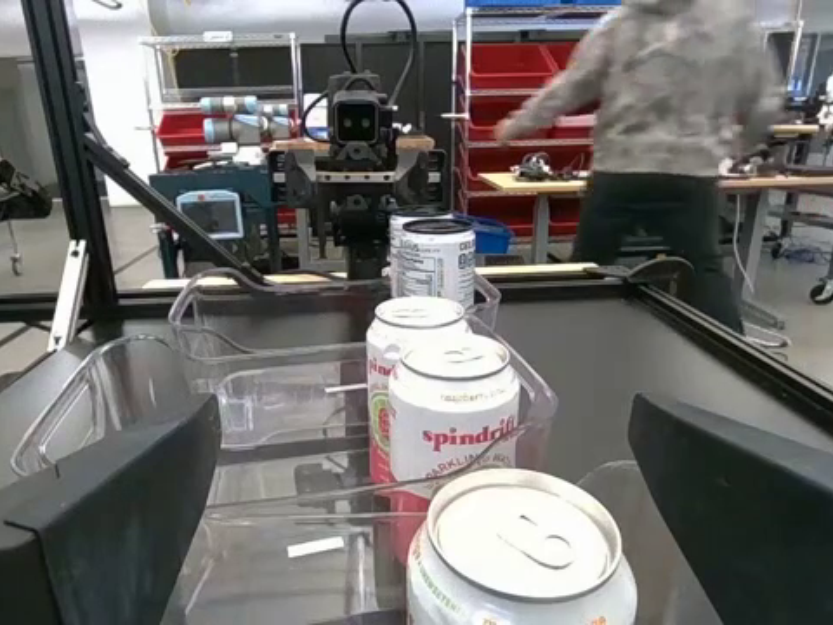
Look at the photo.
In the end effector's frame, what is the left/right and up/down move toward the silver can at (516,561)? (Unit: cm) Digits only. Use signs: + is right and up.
3, -6
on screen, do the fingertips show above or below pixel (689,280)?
below
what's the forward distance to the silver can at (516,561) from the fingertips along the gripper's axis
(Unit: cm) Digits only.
3
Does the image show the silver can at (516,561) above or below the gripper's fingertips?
below
